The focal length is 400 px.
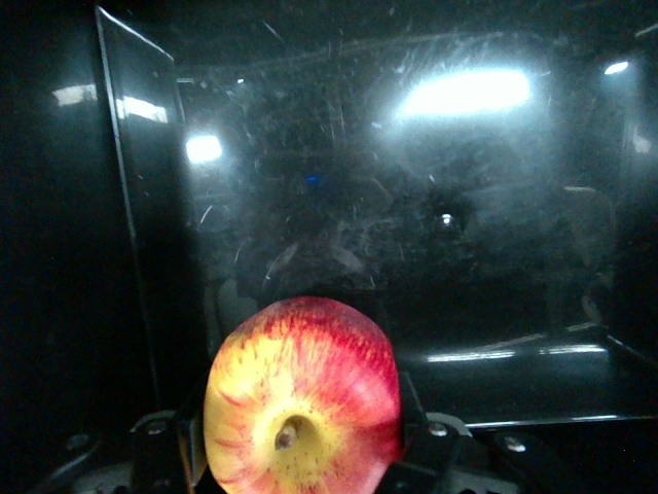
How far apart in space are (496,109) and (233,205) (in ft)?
0.410

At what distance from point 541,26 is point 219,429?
0.652 ft

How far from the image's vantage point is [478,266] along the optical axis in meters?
0.190

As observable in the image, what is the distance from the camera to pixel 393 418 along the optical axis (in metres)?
0.120

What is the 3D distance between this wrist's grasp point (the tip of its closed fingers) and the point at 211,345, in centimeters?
6.3

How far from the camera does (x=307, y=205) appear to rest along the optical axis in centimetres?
18.4

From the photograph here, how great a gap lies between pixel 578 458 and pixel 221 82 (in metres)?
0.243

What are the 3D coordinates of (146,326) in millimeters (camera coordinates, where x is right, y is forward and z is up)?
(-91, 194, -37)

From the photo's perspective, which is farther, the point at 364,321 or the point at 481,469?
the point at 364,321

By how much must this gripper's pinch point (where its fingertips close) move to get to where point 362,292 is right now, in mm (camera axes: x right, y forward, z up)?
(25, 29, 42)

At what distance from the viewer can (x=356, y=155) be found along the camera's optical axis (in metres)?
0.179

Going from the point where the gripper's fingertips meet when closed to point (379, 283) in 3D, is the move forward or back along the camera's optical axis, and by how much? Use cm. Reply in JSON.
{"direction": "forward", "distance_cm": 2.8}

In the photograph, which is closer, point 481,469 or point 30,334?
point 481,469

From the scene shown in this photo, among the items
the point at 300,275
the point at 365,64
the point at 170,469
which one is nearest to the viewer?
the point at 170,469

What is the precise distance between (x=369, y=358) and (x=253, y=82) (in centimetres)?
12.6

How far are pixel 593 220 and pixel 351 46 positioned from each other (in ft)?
0.450

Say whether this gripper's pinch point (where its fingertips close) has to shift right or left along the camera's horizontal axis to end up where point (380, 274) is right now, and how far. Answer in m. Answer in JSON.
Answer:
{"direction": "right", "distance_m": 0.034}

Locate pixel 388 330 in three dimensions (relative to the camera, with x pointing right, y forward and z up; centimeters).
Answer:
(2.8, 19.7, -3.9)

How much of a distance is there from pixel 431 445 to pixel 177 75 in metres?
0.172

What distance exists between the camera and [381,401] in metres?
0.118

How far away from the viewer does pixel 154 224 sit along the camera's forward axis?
0.186m

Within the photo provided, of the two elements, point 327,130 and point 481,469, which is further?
point 327,130

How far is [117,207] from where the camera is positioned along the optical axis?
0.175m

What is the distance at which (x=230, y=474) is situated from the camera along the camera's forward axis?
0.118m

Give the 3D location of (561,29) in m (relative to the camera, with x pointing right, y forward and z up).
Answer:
(0.098, 0.168, 0.094)

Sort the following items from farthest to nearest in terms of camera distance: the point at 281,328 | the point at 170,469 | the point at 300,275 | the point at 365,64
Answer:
the point at 300,275, the point at 365,64, the point at 281,328, the point at 170,469

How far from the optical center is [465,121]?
0.577 feet
